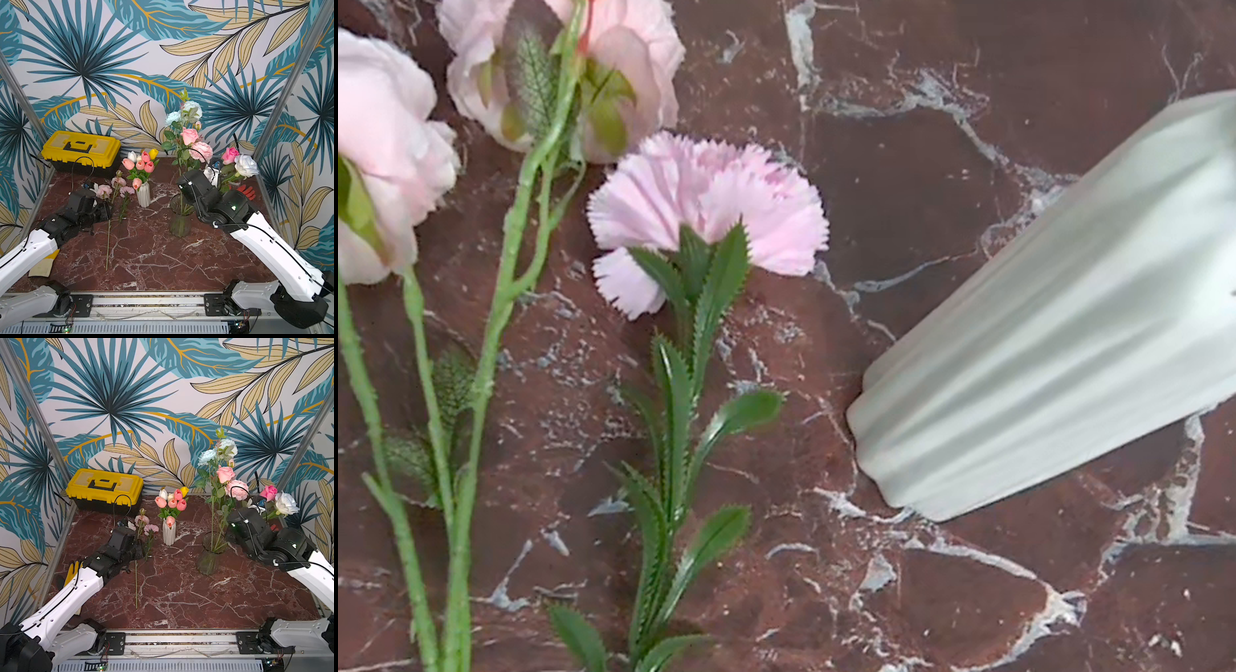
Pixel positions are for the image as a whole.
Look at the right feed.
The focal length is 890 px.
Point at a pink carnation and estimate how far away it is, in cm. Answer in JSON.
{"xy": [708, 216], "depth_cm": 26.4}
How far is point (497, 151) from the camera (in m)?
0.302
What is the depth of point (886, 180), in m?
0.355
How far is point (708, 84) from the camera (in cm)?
33.9
